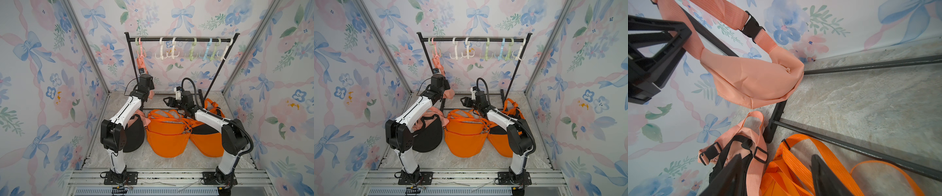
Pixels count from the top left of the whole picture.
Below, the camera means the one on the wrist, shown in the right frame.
Question: How far left or right should I steer the arm to line up with the orange straps @ (797, 165)?
Answer: right by 4.2 cm

Question: how much further does the gripper need to advance to be level with the orange straps @ (797, 165)
Answer: 9.5 cm

Question: Should the gripper go up or down in the onboard camera view so it's aimed squarely at the orange straps @ (797, 165)?
Answer: down

